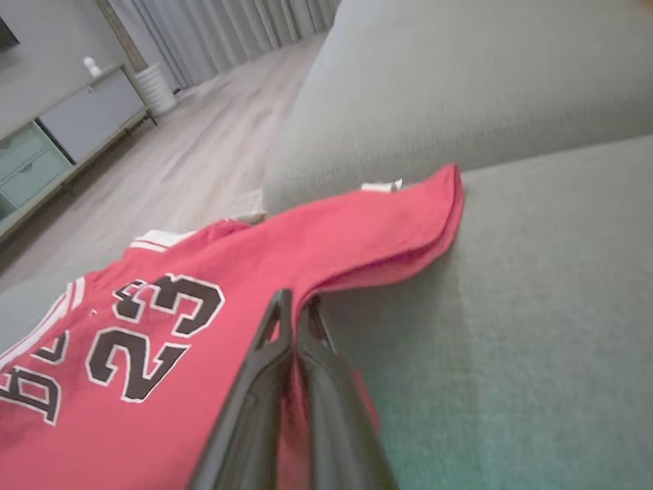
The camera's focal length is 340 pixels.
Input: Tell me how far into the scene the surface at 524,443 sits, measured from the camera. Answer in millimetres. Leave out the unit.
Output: 122
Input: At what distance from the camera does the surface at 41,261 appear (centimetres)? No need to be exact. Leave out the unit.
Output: 145
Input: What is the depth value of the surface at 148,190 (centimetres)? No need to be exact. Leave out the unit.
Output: 162
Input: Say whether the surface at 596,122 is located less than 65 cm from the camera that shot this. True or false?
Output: True.
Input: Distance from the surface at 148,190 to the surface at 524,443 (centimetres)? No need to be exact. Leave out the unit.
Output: 182
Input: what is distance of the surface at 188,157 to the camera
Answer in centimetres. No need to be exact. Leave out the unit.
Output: 179
